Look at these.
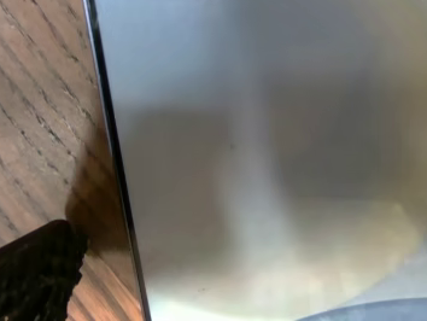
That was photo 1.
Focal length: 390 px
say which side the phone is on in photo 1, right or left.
Right

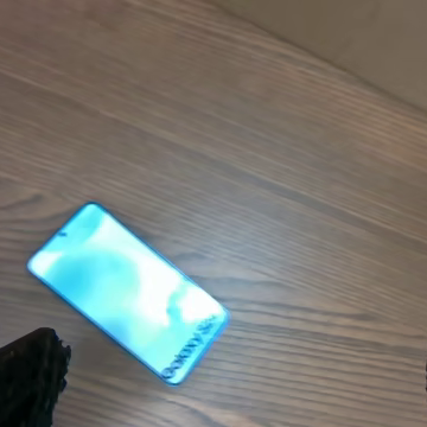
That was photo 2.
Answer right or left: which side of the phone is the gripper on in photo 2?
Right

